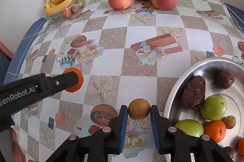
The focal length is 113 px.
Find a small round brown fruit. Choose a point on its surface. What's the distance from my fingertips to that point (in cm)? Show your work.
Where the fingertips would meet: at (138, 110), depth ≈ 12.9 cm
Small round brown fruit: at (138, 109), depth ≈ 11.3 cm
Ahead = object depth − fingertip depth = 11.3 − 12.9 = -1.6 cm
Right of the fingertips ≈ 0.0 cm
Down from the fingertips ≈ -0.6 cm
Distance = √(ahead² + right² + down²) = √((-1.6)² + 0.0² + (-0.6)²) = 1.7 cm
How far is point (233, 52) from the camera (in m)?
0.185
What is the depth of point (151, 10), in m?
0.262
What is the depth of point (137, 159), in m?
0.142
